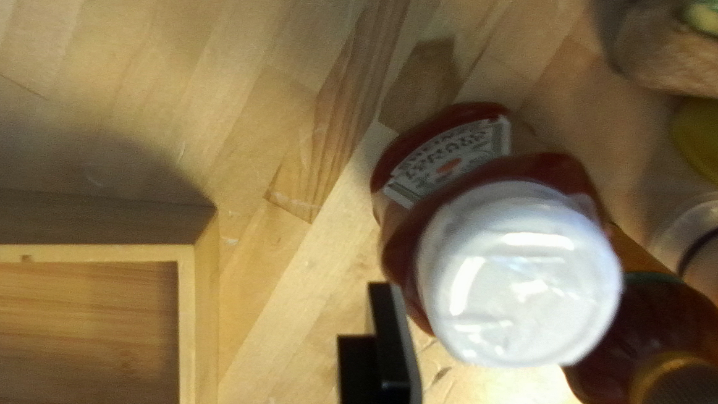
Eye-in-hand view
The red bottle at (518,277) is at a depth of 17.5cm.
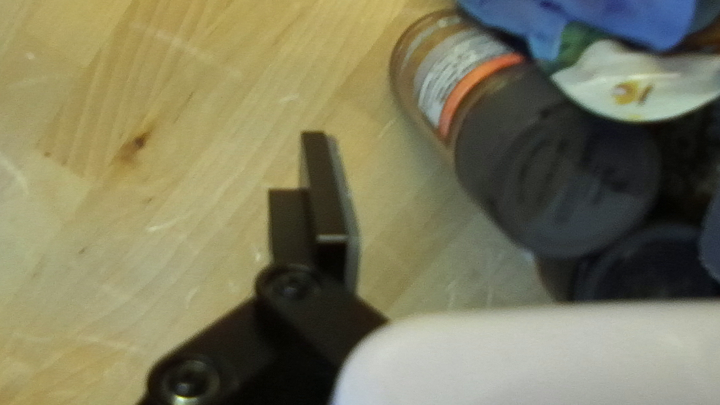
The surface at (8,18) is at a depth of 23.6cm.
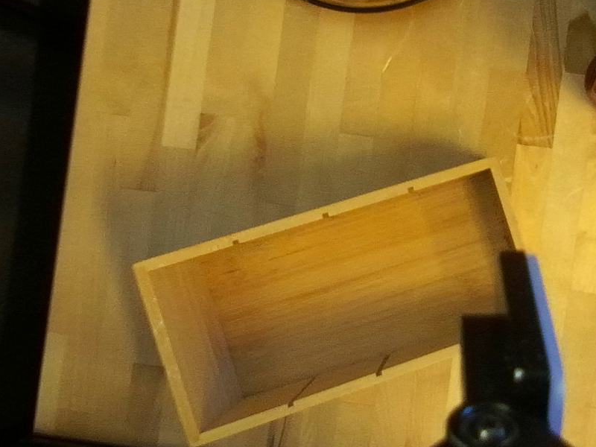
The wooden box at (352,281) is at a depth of 61.5cm.
